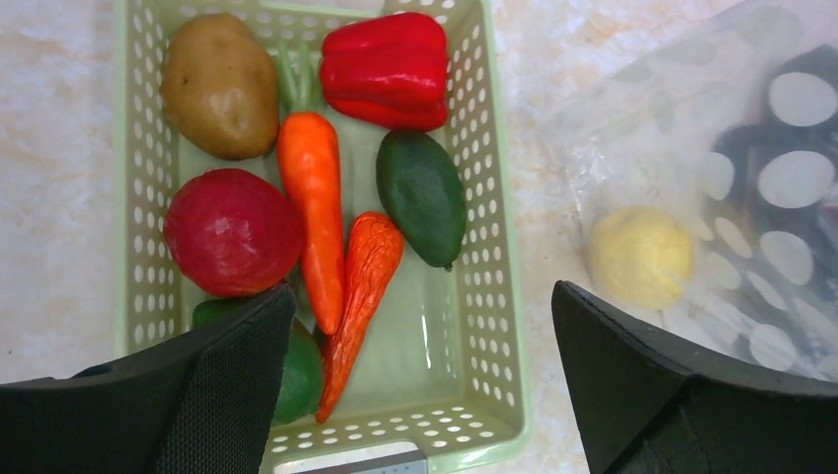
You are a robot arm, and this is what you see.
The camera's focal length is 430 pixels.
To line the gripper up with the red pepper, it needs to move 1 in to the left.
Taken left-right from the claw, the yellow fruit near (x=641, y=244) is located 6 in to the right.
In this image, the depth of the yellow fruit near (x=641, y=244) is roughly 12 in.
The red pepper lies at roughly 11 in from the camera.
